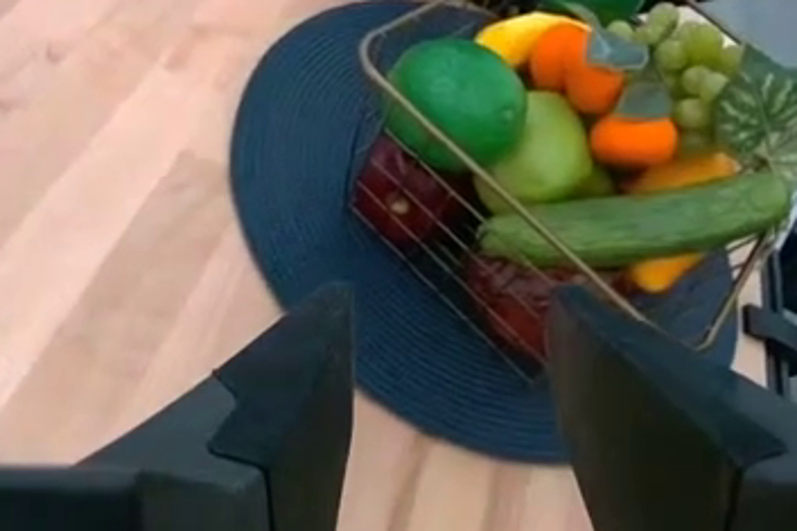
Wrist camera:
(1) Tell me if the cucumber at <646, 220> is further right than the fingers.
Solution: yes
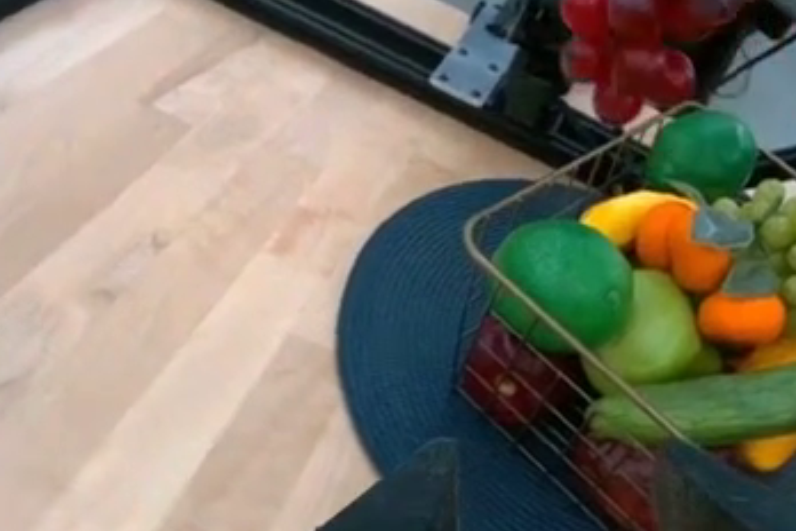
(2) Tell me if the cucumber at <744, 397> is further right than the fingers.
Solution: yes
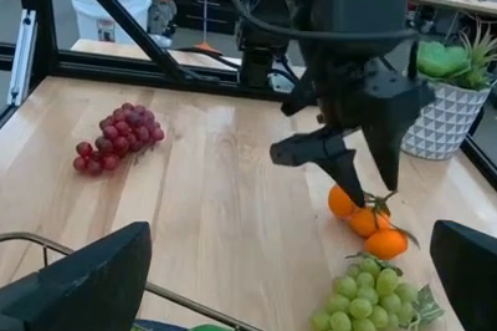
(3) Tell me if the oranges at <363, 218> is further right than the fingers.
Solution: yes
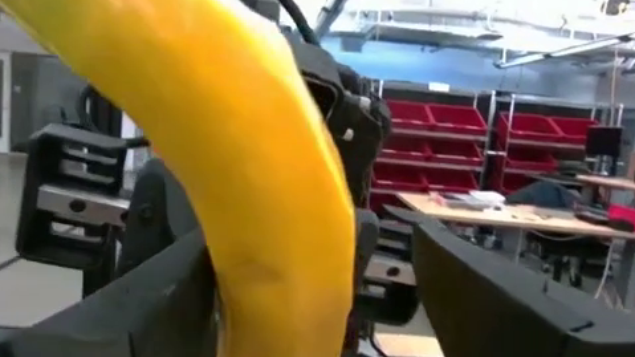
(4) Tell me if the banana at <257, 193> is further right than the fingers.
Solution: no
